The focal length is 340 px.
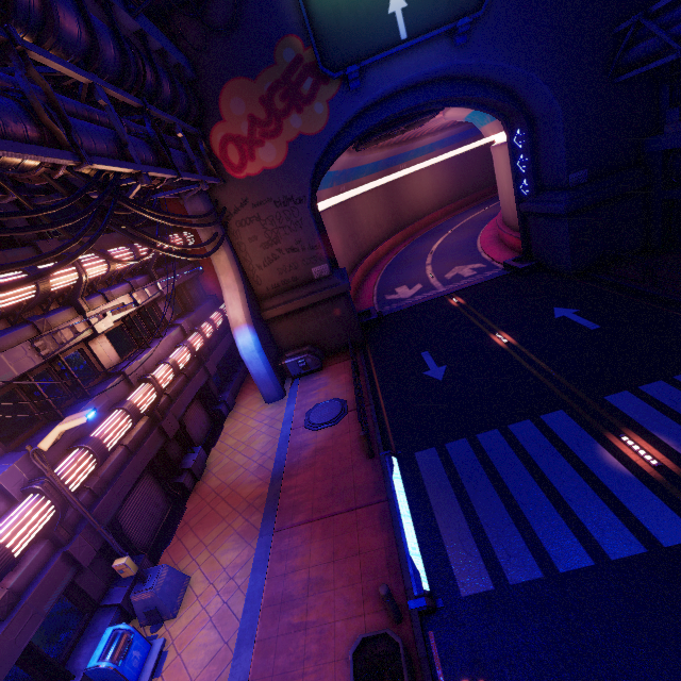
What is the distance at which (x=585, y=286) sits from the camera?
58.5 ft

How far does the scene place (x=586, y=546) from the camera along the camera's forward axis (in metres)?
7.47

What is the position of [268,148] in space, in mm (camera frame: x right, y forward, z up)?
(-3556, 16859, 9510)

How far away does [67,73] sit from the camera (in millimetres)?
8023

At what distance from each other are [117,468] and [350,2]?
2014 cm

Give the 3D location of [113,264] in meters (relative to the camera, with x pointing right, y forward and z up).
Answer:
(-8.39, 12.58, 2.81)

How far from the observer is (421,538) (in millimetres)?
8883

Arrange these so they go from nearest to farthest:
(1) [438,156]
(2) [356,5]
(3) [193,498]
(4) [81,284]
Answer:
(4) [81,284]
(3) [193,498]
(2) [356,5]
(1) [438,156]

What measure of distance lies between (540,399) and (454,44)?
15917mm

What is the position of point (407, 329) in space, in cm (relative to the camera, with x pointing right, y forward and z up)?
(406, 2078, 68)

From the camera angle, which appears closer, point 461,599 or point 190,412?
point 461,599

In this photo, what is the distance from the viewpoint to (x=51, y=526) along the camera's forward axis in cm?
822

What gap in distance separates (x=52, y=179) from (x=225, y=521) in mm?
10756

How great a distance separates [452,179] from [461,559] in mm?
55834

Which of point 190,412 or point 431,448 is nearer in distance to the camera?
point 431,448

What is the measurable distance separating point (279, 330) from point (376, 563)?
13.9 metres

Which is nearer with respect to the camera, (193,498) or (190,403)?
(193,498)

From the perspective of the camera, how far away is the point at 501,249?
27969mm

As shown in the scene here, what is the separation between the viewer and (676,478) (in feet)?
26.5

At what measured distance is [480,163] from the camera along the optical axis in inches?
2132

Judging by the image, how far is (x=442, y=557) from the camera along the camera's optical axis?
831 cm

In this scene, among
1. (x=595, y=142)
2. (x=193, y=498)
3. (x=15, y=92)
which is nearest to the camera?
(x=15, y=92)

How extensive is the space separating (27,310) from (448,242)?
35903 millimetres
